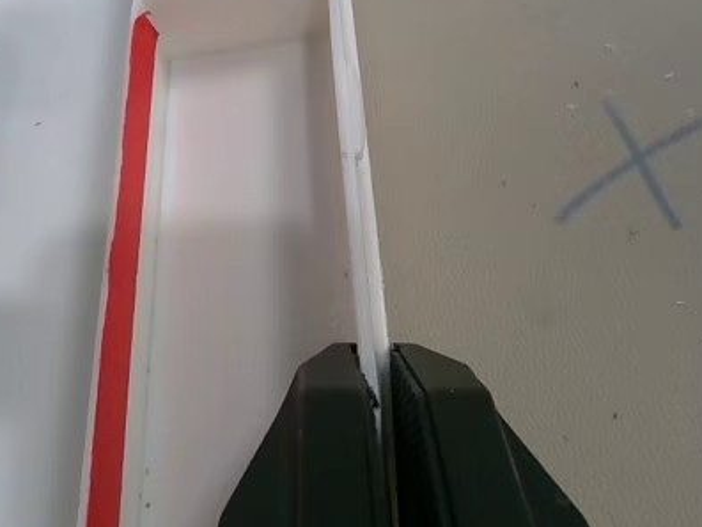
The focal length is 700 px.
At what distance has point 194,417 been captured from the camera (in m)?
0.109

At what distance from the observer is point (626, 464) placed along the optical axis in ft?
0.335

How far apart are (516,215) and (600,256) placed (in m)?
0.016

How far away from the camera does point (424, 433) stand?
0.071 metres

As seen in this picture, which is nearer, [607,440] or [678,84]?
[607,440]

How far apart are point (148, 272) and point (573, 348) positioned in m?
0.073

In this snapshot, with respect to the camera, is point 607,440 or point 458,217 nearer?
point 607,440

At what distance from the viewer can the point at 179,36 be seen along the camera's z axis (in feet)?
0.479

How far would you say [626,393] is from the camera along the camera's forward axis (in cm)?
10.8

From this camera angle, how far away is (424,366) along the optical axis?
82mm

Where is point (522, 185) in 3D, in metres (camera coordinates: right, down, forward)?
(0.031, -0.014, 0.130)

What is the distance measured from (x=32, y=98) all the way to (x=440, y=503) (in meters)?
0.125

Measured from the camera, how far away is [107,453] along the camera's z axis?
0.101m

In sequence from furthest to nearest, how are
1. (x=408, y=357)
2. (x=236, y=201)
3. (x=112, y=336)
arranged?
(x=236, y=201) > (x=112, y=336) > (x=408, y=357)

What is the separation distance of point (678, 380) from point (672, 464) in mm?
13

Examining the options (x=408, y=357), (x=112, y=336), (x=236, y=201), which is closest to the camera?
(x=408, y=357)

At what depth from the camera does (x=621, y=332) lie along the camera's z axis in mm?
113

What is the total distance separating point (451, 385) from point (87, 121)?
10.2 cm

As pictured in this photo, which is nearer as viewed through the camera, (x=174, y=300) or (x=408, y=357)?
(x=408, y=357)

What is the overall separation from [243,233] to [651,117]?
0.259 ft

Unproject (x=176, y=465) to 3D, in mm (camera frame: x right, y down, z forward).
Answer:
(-27, 31, 104)

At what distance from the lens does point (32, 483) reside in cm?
10.5

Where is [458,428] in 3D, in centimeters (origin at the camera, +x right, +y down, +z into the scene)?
(1.1, 1.7, 7.1)
